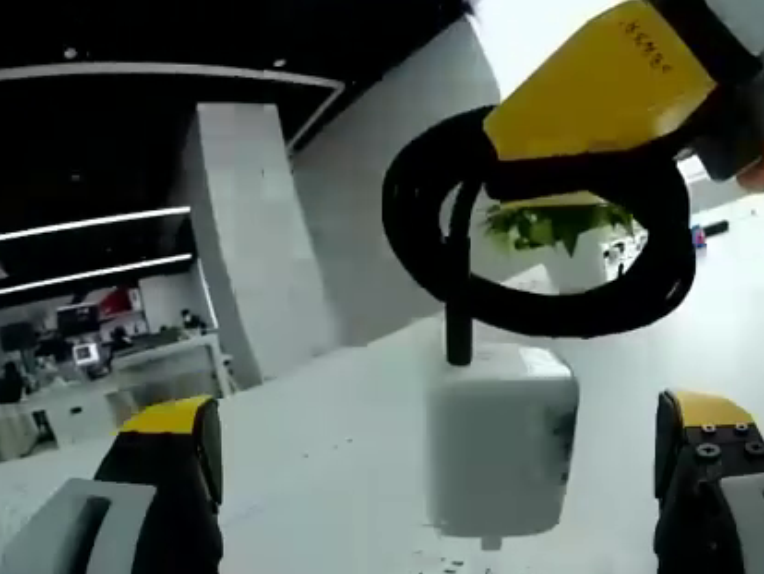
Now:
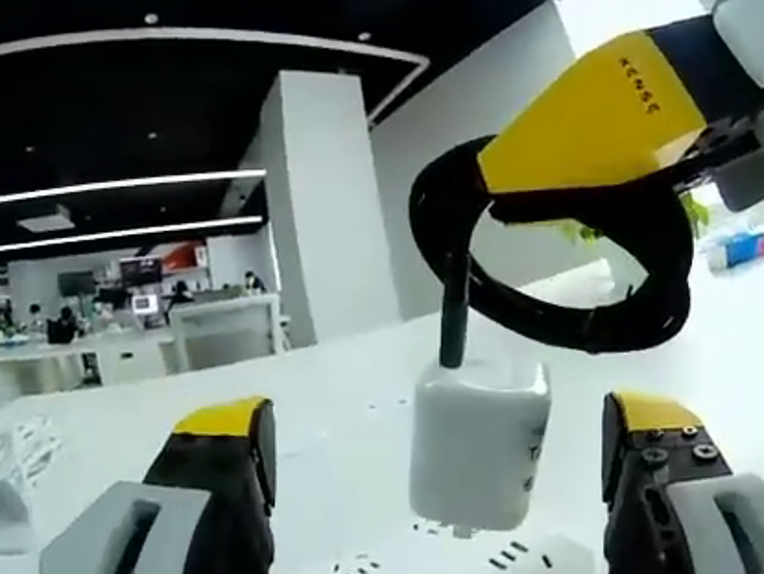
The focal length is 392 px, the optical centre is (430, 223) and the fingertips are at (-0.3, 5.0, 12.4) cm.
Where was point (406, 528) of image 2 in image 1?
out of view
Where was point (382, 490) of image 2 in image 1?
[376, 529]
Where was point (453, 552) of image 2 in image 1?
out of view
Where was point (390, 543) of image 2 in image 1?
out of view
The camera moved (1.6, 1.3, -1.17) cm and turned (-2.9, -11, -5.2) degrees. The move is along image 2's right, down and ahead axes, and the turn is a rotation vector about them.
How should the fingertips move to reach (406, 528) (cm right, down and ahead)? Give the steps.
In image 1: out of view, so can't triangulate
Estimated depth ≈ 17.6 cm
Right of the camera ≈ -1.3 cm
Down from the camera ≈ 17.6 cm
From the fingertips = (right, down, depth) − fingertips = (-1.3, 17.6, 17.6) − (-0.3, 5.0, 12.4) = (-1.0, 12.6, 5.2) cm
If I closed now, would that point be between the fingertips? no
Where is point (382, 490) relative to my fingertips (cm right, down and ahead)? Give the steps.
In image 1: (376, 529)
Lens distortion: too large to triangulate
Estimated depth ≈ 22.8 cm
Right of the camera ≈ -3.3 cm
Down from the camera ≈ 18.7 cm
From the fingertips = (right, down, depth) − fingertips = (-3.3, 18.7, 22.8) − (-0.3, 5.0, 12.4) = (-3.0, 13.7, 10.4) cm
If I closed now, would that point be between the fingertips? no
